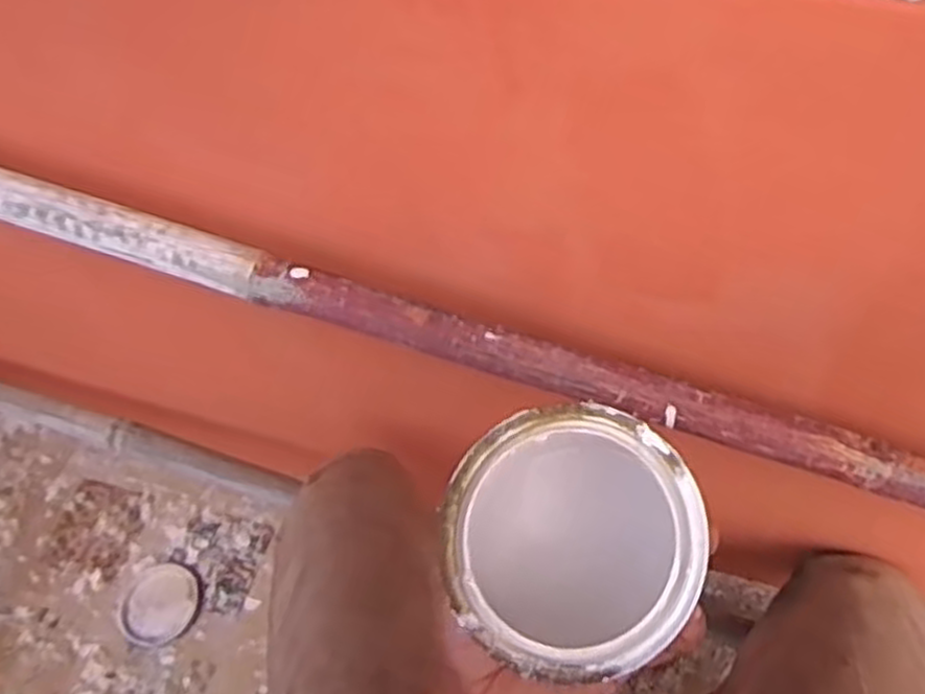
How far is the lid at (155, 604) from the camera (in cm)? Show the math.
Edges: (161, 562), (161, 646)
Physical span ≈ 9.6 cm
Span in pixels = 646 - 562 = 84 px
Focal length ≈ 810 px
Distance = focal length × physical span / span in pixels = 810 × 9.6 / 84 = 92.6 cm
